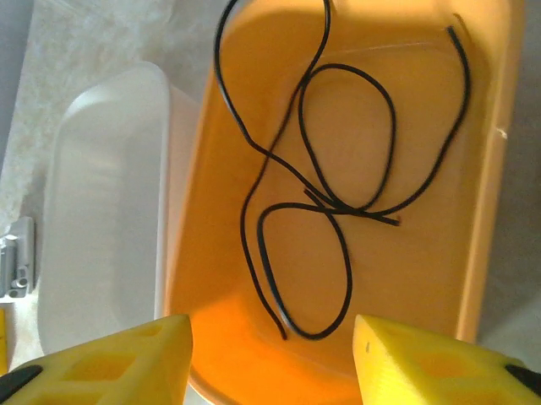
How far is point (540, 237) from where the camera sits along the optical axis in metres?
0.17

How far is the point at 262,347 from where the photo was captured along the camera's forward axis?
0.23m

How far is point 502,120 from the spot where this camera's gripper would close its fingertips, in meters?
0.11

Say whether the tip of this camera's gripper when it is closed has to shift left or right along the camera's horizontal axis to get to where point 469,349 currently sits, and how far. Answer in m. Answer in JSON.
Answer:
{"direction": "right", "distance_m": 0.042}

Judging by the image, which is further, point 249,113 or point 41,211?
point 41,211

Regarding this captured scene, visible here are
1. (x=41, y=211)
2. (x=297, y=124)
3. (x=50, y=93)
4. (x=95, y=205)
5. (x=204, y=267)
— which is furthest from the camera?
(x=50, y=93)

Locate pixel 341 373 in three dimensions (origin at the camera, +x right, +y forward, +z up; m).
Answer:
(0.044, 0.205, -0.104)

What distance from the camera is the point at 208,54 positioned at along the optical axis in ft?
1.02

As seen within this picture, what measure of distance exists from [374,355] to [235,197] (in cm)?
17.2

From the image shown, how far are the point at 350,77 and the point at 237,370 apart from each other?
20.5cm

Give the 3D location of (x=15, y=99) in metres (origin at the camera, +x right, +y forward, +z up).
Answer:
(-0.467, 0.602, 0.195)

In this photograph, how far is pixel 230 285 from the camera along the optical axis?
0.24 meters

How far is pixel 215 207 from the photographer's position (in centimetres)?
22.5

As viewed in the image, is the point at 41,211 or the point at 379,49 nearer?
the point at 379,49

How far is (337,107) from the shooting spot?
229 mm

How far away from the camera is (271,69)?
0.783 ft

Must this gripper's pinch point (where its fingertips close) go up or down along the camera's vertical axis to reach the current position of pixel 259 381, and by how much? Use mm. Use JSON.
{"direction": "down", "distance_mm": 69}

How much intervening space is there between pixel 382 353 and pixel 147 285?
0.926ft

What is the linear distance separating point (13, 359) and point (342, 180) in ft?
1.63

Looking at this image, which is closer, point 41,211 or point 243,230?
point 243,230

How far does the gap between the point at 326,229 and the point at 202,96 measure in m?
0.18

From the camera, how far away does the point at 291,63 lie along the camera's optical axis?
24.2cm

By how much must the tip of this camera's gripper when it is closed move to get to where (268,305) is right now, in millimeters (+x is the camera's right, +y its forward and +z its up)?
(-2, 145, -36)

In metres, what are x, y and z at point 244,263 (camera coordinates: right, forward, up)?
(-0.019, 0.248, -0.043)

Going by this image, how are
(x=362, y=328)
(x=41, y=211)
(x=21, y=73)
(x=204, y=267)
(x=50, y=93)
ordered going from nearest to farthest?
(x=362, y=328), (x=204, y=267), (x=41, y=211), (x=50, y=93), (x=21, y=73)

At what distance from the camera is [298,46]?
230 millimetres

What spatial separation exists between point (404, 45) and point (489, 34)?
63mm
